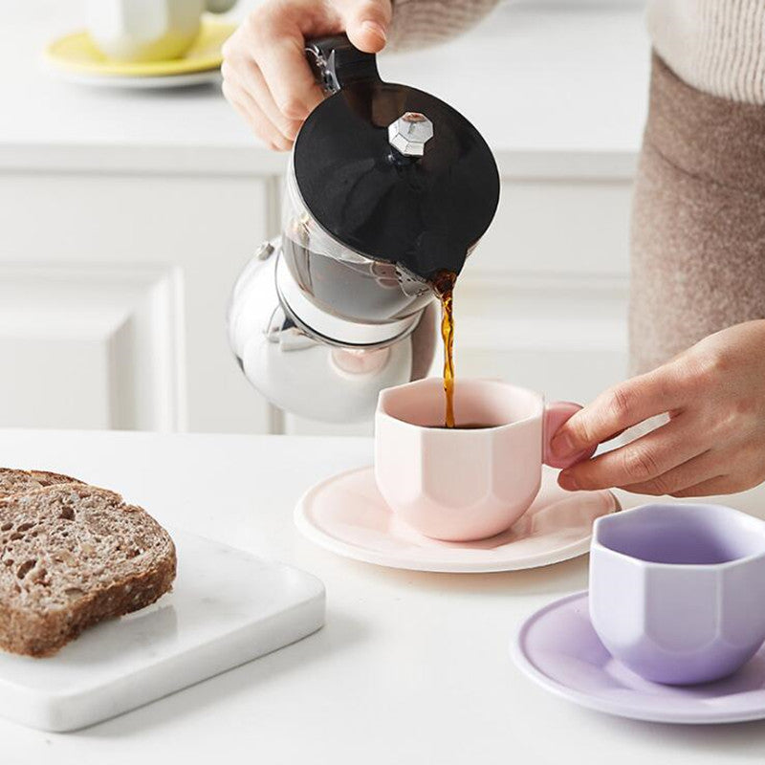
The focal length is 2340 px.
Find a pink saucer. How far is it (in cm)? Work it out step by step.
Pixel: (401, 547)
Edges: (295, 521), (590, 533)
Size in the image = sqrt((590 - 295)^2 + (533 - 521)^2) = 295 px
True size: about 14.2 cm
Depth = focal length * true size / size in the image = 2340 * 14.2 / 295 = 112.6 cm
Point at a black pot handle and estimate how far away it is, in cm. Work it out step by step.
Pixel: (339, 63)
Edges: (305, 51), (379, 76)
Size in the image = sqrt((379 - 305)^2 + (76 - 51)^2) = 78 px
True size: about 3.8 cm
Depth = focal length * true size / size in the image = 2340 * 3.8 / 78 = 114.0 cm
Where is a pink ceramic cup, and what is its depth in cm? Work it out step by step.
Pixel: (463, 458)
Edges: (375, 471), (591, 452)
Size in the image = sqrt((591 - 375)^2 + (471 - 452)^2) = 217 px
True size: about 10.2 cm
Depth = focal length * true size / size in the image = 2340 * 10.2 / 217 = 110.0 cm
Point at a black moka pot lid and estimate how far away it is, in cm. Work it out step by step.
Pixel: (393, 180)
Edges: (313, 111), (477, 239)
Size in the image = sqrt((477 - 313)^2 + (239 - 111)^2) = 208 px
True size: about 9.2 cm
Depth = focal length * true size / size in the image = 2340 * 9.2 / 208 = 103.5 cm
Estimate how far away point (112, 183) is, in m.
1.850
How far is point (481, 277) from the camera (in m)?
1.854
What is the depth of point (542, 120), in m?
1.863
